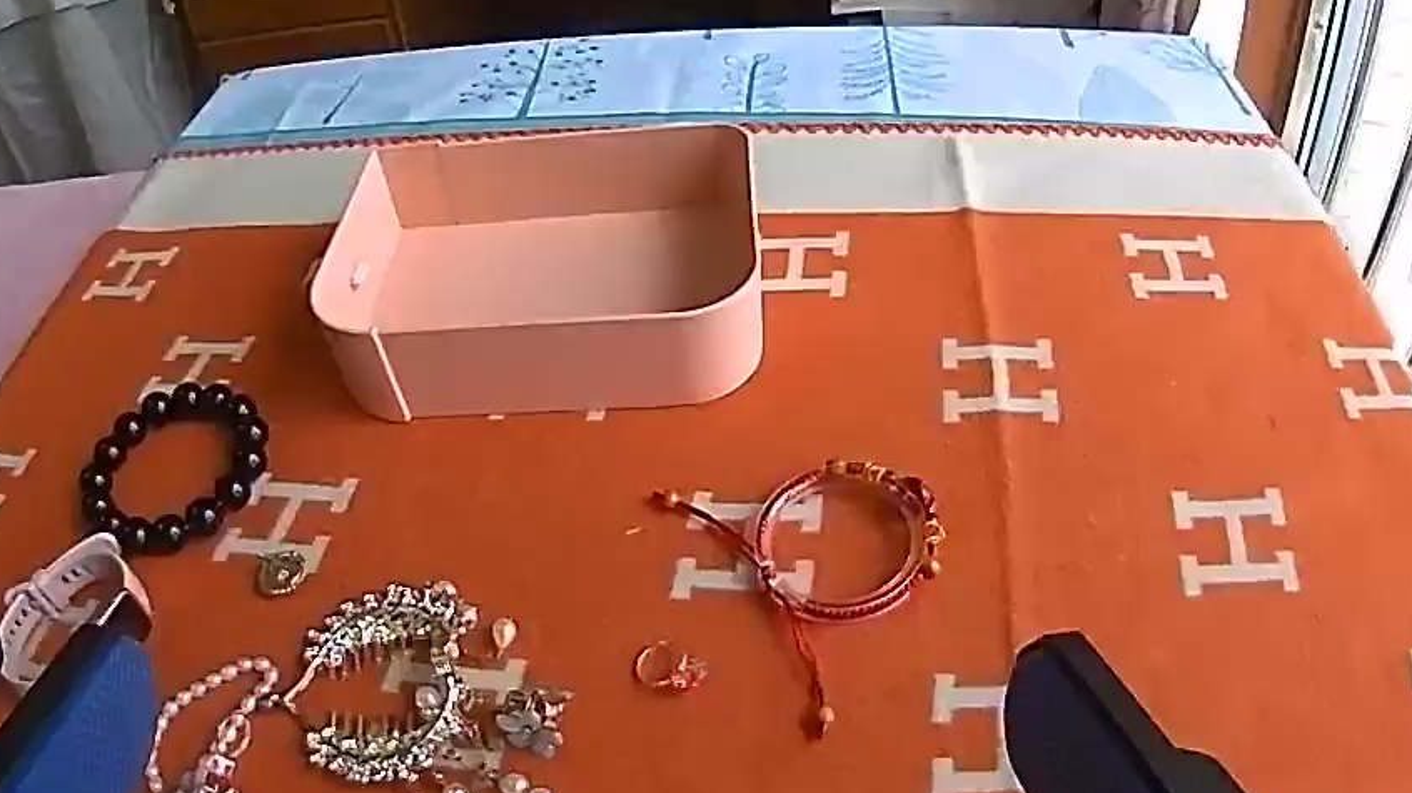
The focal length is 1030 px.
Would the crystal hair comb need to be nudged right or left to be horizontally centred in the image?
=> right
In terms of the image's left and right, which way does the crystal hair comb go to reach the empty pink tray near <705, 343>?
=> right
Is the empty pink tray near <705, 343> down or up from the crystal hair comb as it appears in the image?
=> up
